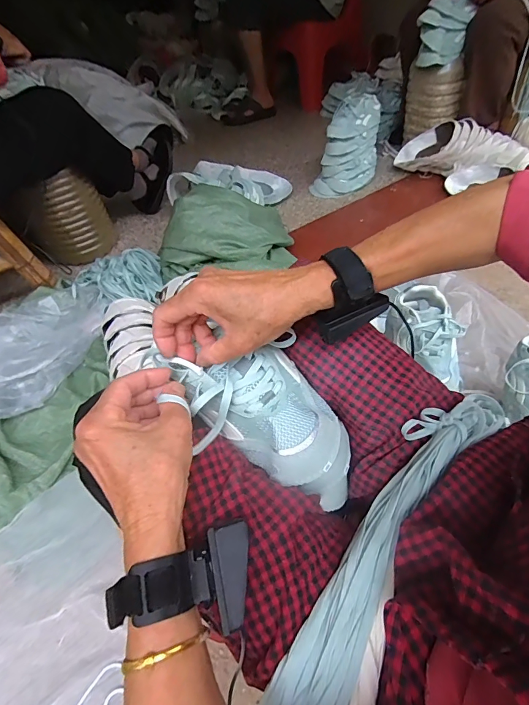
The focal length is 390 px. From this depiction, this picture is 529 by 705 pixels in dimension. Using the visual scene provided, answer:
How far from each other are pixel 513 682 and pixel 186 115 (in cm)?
221.7

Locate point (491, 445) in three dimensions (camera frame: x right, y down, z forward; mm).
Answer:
(203, 83, 328)

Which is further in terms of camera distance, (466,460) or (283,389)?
(283,389)

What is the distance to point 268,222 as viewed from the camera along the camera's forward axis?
3.444 ft

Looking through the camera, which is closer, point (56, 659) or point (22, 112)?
point (56, 659)

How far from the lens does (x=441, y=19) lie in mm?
1096

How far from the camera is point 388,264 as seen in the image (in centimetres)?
31.1

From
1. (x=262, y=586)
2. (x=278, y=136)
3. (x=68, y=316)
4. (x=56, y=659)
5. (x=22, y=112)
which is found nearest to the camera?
(x=262, y=586)

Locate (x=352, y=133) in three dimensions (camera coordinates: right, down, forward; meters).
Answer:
(0.285, -0.693, 1.216)

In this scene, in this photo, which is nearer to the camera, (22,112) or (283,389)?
(283,389)

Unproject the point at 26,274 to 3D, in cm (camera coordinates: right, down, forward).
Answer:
(-58.1, -19.3, 101.4)

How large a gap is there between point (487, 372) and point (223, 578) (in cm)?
75.2

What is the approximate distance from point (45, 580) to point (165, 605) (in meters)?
0.532

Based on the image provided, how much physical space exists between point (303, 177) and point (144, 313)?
905 mm

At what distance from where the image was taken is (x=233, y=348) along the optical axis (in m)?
0.339

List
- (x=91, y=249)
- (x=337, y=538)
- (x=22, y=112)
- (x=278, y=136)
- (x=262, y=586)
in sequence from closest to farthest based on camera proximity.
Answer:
(x=262, y=586) → (x=337, y=538) → (x=22, y=112) → (x=91, y=249) → (x=278, y=136)

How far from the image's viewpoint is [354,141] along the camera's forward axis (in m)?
1.226

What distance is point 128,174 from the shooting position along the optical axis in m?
1.215

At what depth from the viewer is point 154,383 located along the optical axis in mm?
344

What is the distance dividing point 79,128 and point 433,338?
987 mm

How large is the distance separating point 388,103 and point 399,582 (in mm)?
1748

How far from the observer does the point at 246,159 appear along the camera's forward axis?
1.608m

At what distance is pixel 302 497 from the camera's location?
1.115ft
